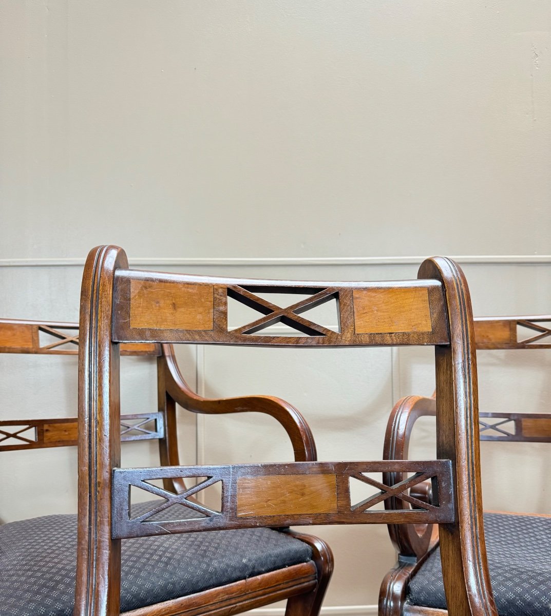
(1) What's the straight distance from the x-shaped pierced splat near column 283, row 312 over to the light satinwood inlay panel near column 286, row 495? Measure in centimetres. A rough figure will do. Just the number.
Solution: 21
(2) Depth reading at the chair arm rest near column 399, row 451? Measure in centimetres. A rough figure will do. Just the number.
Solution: 130
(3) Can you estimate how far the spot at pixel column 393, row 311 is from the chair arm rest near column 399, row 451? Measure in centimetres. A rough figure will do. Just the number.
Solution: 45
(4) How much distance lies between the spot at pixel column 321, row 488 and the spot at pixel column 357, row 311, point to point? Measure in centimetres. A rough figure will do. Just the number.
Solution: 20
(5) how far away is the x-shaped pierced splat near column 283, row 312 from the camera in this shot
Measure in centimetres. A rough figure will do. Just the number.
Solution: 93
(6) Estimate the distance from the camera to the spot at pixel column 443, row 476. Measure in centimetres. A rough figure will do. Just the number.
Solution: 89
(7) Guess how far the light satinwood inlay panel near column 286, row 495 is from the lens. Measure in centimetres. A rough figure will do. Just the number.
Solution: 87
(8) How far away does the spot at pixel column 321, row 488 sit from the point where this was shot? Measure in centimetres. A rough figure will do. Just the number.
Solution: 88
